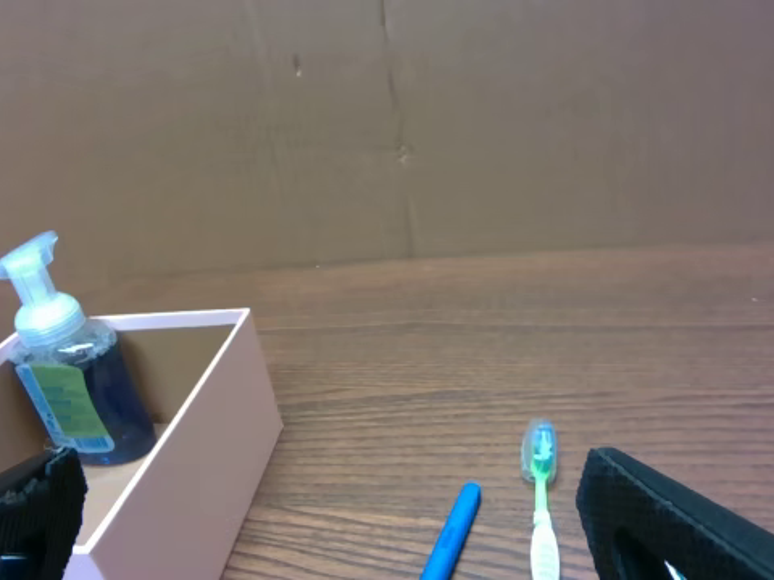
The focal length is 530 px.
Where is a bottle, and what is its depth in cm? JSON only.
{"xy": [65, 356], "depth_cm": 35.2}
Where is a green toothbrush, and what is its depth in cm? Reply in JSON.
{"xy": [539, 440], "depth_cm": 31.2}
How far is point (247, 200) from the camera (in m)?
0.652
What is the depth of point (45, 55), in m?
0.627
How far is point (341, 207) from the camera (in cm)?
62.5
